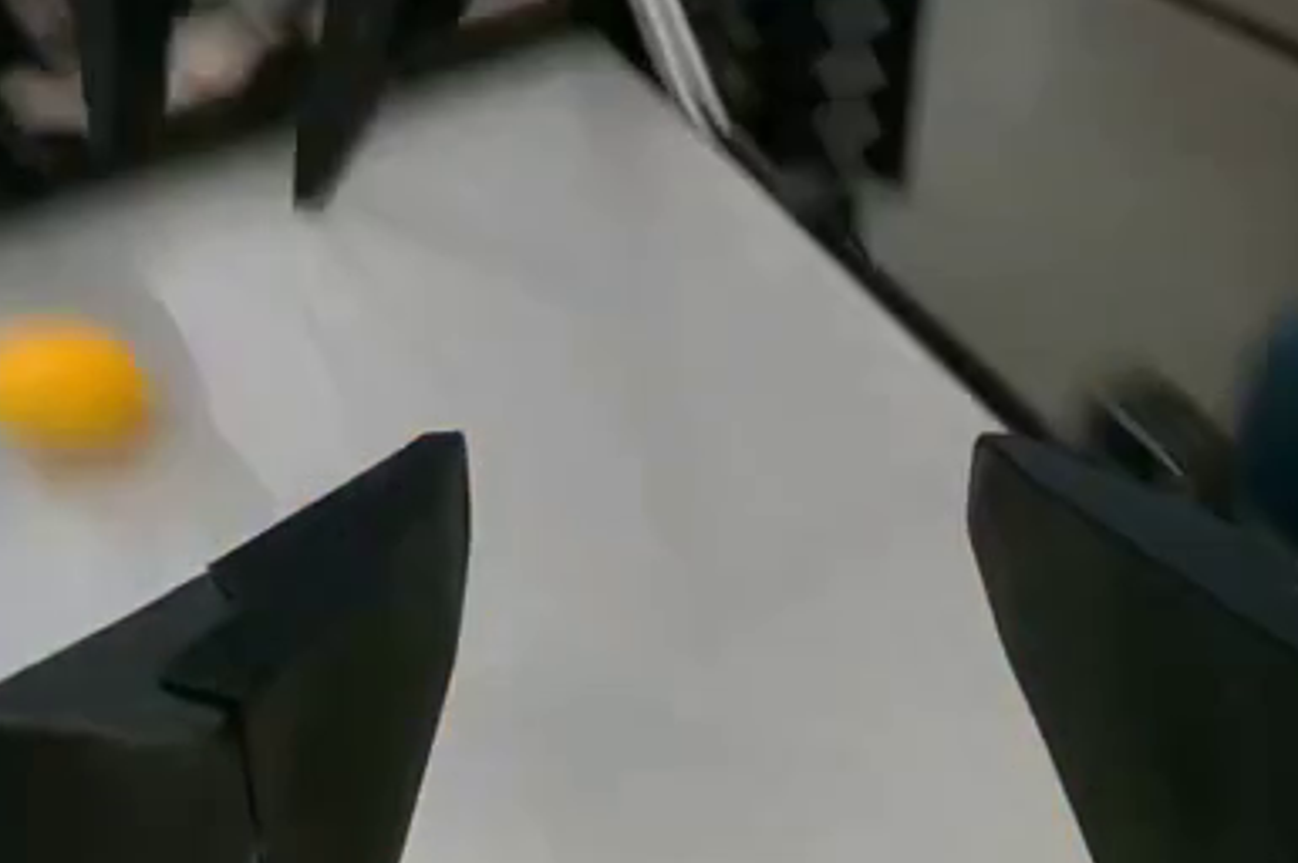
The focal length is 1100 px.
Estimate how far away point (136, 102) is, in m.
0.254
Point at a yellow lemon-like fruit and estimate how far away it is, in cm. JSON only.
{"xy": [55, 369], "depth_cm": 42.8}
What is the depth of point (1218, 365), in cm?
155.4
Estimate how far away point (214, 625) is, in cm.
6.7
